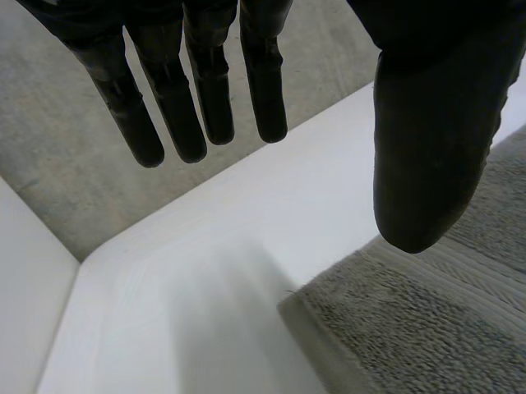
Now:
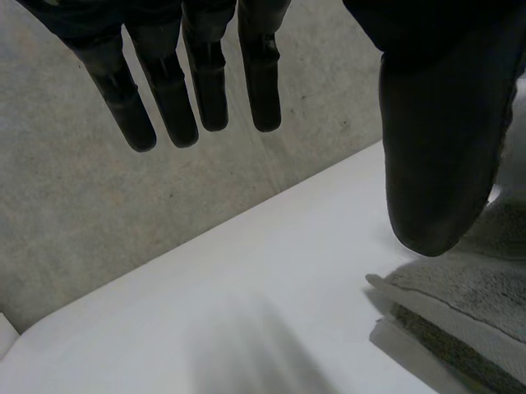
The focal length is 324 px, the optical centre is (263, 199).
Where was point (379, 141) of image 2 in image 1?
hidden
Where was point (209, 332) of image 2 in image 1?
[362, 215]
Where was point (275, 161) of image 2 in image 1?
[344, 57]
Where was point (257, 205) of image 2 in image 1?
[325, 110]
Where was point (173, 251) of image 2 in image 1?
[239, 164]
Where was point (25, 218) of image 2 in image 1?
[68, 128]
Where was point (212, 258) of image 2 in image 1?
[301, 158]
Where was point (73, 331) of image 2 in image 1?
[152, 247]
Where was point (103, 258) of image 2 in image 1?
[160, 176]
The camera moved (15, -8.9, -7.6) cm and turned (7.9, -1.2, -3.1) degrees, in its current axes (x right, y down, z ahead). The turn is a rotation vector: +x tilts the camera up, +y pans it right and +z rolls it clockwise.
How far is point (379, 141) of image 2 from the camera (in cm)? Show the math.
Same point in image 1: hidden, so can't triangulate
Depth: about 77.8 cm
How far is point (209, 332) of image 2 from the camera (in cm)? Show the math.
Same point in image 1: (362, 215)
Lens distortion: small
Corrected for the turn = (362, 215) rotated by (-7.9, 1.2, 3.1) degrees = (369, 266)
Parallax in x = 369 - 209 = 160 px
Pixels from centre = 369 - 263 = 106 px
Depth = (focal length * move right - pixels from centre * move ahead) / parallax = (324 * 15 - 106 * (-7.6)) / 160 = (4860 - (-805.6)) / 160 = 5665.6 / 160 = 35.4 cm
